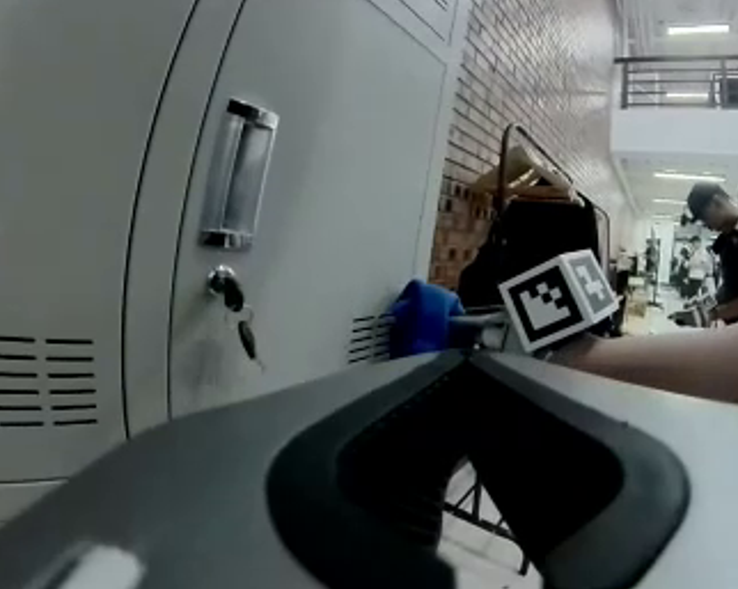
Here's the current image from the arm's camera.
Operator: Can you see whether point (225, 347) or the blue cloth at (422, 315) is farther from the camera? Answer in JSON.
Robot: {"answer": "blue cloth at (422, 315)"}
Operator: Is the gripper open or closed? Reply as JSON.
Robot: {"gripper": "open"}
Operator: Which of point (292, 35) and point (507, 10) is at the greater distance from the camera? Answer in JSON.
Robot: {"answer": "point (507, 10)"}
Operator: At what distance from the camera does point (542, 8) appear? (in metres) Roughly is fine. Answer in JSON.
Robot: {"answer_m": 1.38}
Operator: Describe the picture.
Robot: A wrist or hand-held gripper camera looks along a grey metal surface with a handle and keys towards a bright indoor space with people in the background.
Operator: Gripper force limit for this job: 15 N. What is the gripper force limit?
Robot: The gripper force limit is 15 N.
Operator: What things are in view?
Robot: I can see grey lockers with a handle and keys, a blue item, a cube with black-and-white markers, a clothes rack with hangers, a brick wall, a railing and people.
